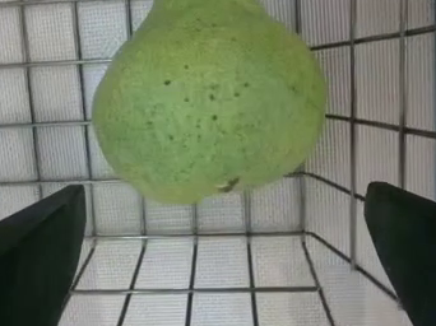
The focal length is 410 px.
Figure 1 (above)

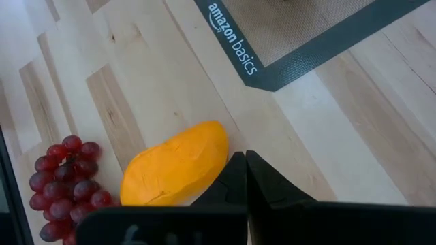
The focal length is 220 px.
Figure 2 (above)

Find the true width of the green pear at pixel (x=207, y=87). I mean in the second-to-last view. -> Roughly 7.0 cm.
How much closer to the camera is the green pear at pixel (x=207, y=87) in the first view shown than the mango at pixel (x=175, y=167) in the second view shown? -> 6.3 cm.
